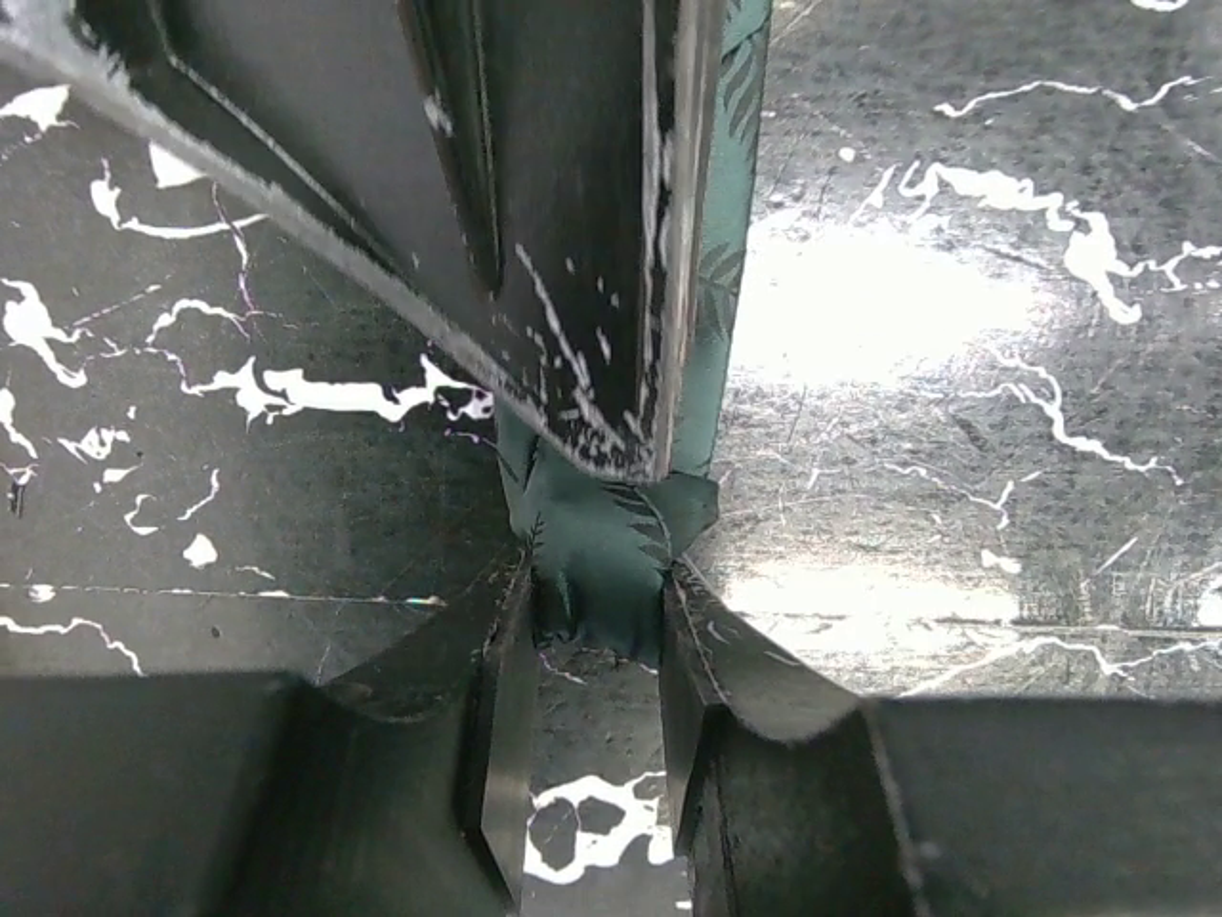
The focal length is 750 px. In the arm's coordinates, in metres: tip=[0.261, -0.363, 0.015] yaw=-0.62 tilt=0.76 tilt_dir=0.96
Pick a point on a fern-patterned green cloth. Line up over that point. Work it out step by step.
Fern-patterned green cloth: pixel (604, 543)
Going straight down, the gripper lands at: (604, 562)
Offset right in the picture ≈ 0.001 m
Offset up in the picture ≈ 0.008 m
Picture right, in the arm's axes = (cos(yaw), sin(yaw)) = (cos(-0.62), sin(-0.62)) = (0.814, -0.581)
Picture up, in the arm's axes = (-sin(yaw), cos(yaw)) = (0.581, 0.814)
Move = offset right × picture right + offset up × picture up = 0.001 × (0.814, -0.581) + 0.008 × (0.581, 0.814) = (0.005, 0.006) m
New position = tip + move = (0.261, -0.363) + (0.005, 0.006) = (0.266, -0.357) m
Length of the move = √(0.005² + 0.006²) = 0.008 m
Lined up already (within 0.02 m)? 0.008 < 0.02, so yes
